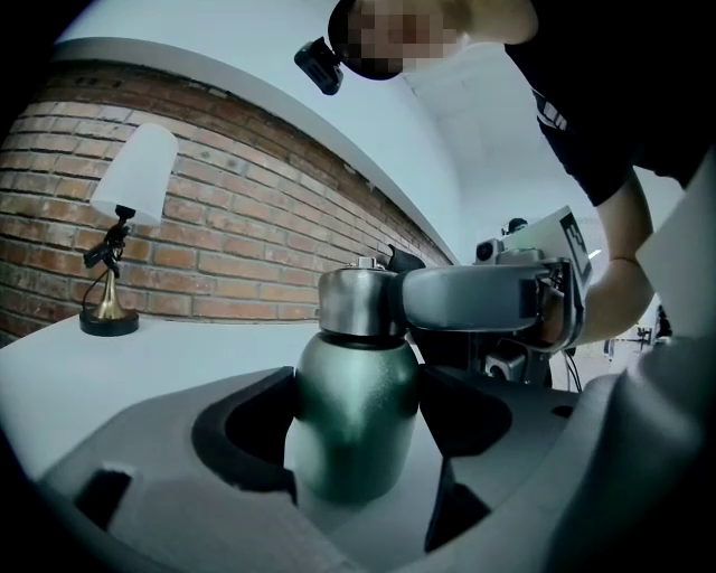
I'm wondering how far the dark green travel cup located at (351, 432) is from the lid located at (359, 301).
[A] 3 inches [B] 1 inch
[A]
